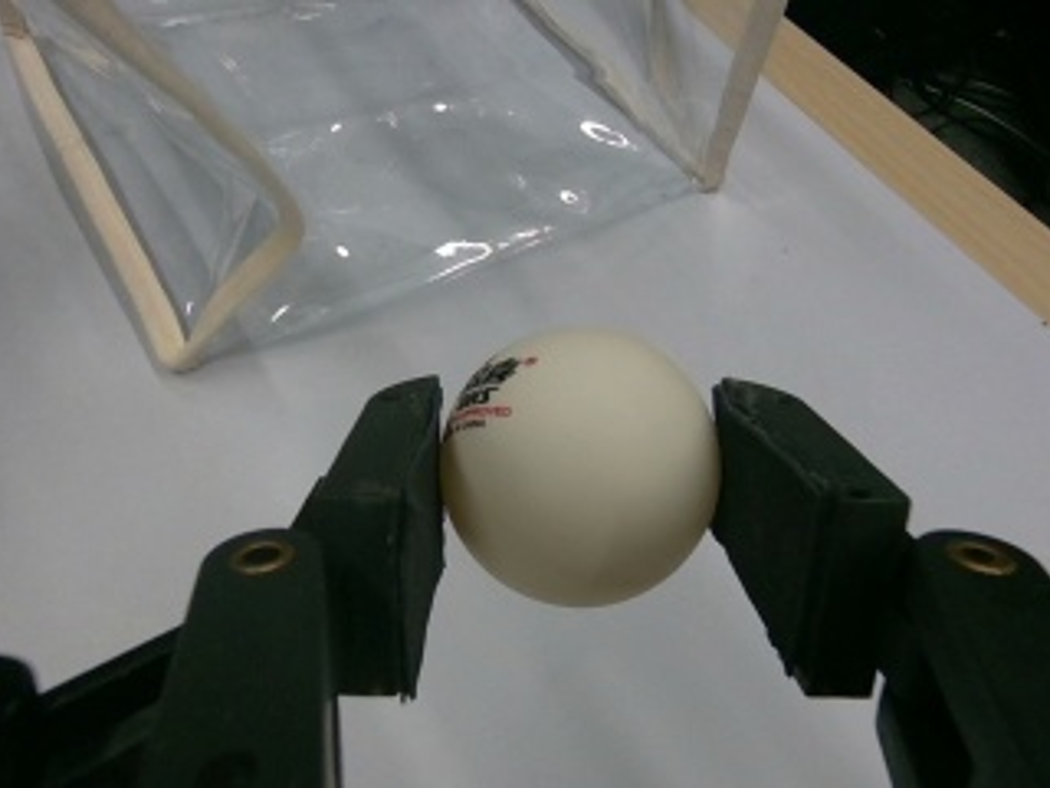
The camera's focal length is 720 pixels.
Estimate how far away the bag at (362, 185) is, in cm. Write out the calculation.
True size ≈ 26.6 cm
Endpoints: (67, 185), (716, 185)
Apparent size = 716 - 67 = 649 px
Depth = focal length * true size / apparent size = 720 * 26.6 / 649 = 29.5 cm
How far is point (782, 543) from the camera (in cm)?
7.5
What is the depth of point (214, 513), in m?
0.214
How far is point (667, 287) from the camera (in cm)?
29.2
